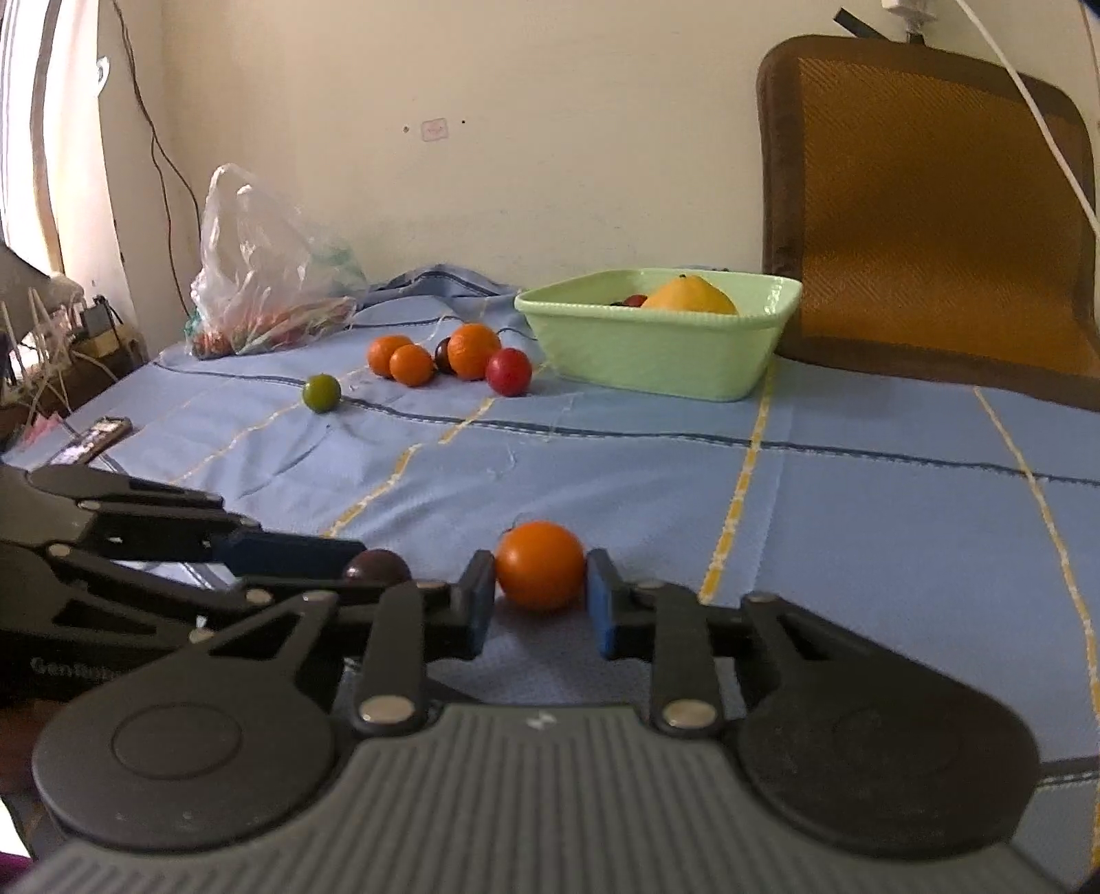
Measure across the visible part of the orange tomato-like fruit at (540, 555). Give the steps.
Real span ≈ 2.7 cm
Edges: (540, 520), (540, 612)
Span in pixels = 612 − 520 = 92 px
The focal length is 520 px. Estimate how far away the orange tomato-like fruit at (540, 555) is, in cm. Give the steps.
Distance = focal length × real span ÷ span in pixels = 520 × 2.7 ÷ 92 = 15.3 cm
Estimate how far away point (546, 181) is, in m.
0.484
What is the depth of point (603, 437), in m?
0.260
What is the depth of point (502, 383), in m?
0.313
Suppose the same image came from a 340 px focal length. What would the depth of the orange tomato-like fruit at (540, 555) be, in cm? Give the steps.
Distance = focal length × real span ÷ span in pixels = 340 × 2.7 ÷ 92 = 10.0 cm
